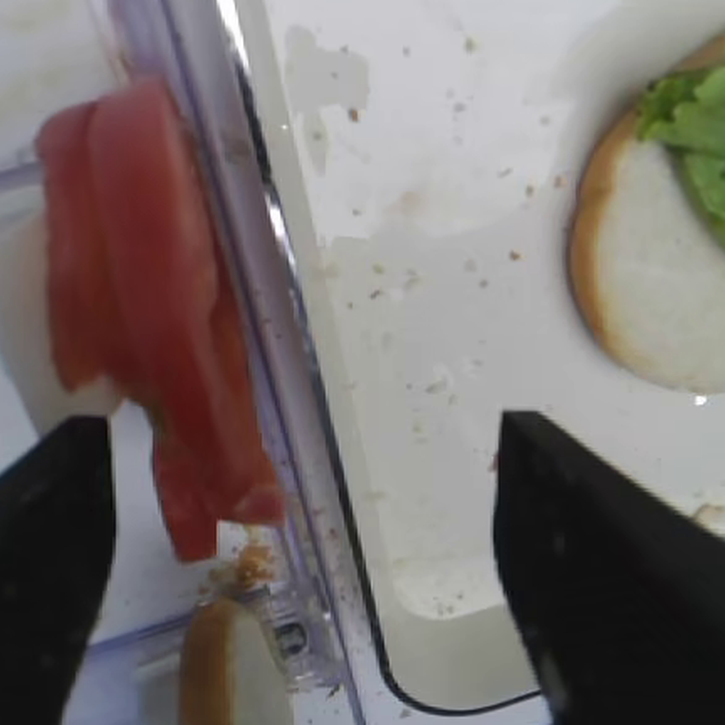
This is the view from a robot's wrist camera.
The tool-frame vertical offset from the gripper line to the slice seen at (234, 683) comes out to 75 millimeters down.
In this image, the slice seen at (234, 683) sits on the gripper's left.
The axial distance from the jaws to the slice seen at (234, 683) is 32 millimeters.
